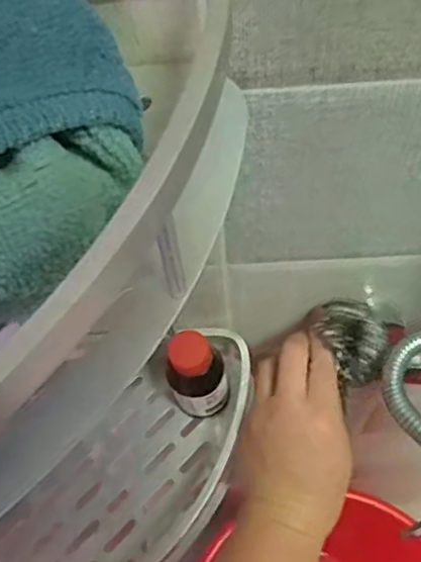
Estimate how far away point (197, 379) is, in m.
0.43
